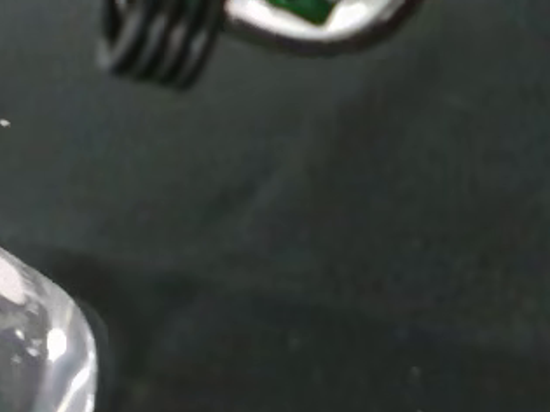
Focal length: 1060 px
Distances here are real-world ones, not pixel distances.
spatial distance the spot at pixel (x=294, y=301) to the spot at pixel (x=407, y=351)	1 in
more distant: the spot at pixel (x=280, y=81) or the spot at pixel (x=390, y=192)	the spot at pixel (x=280, y=81)
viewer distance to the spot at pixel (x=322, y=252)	8 in
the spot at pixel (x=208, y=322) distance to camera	8 in
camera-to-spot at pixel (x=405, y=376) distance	7 in
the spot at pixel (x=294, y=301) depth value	8 in
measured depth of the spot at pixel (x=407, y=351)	7 in
